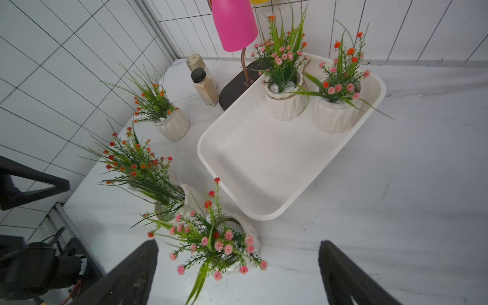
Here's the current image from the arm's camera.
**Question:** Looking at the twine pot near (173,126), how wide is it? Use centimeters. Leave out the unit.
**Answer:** 8.9

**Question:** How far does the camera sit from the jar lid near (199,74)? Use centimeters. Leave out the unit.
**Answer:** 48.1

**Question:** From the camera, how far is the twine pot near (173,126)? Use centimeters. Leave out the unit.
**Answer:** 50.1

